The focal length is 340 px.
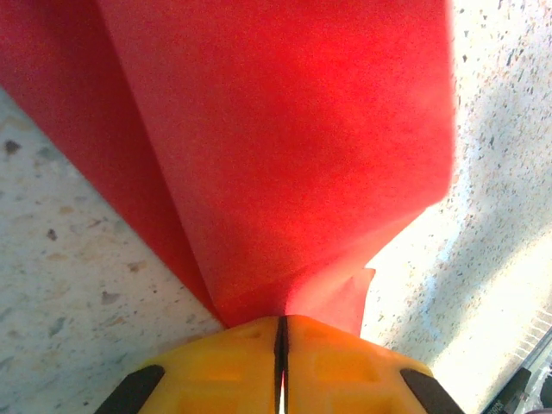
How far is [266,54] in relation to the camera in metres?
0.066

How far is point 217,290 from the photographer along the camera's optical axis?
0.250ft

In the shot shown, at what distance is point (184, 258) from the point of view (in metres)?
0.068

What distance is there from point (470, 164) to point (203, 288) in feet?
0.389

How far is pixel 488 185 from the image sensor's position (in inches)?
6.07

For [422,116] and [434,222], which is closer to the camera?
[422,116]

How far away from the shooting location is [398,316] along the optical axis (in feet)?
0.461

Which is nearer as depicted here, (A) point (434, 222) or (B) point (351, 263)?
(B) point (351, 263)

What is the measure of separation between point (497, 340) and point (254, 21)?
31.2cm

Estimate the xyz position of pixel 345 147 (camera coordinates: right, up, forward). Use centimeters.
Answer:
(1.8, 1.5, 8.7)

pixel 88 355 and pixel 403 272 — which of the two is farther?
pixel 403 272

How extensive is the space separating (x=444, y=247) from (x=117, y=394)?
136mm

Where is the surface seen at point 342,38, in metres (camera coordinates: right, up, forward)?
(0.015, 0.038, 0.076)

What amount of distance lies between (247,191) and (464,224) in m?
0.122

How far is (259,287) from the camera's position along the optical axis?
84 mm

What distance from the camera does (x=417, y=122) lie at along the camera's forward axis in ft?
0.338

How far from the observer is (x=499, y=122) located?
0.140m

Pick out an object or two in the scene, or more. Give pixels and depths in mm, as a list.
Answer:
- paper plane (284, 146): 75 mm
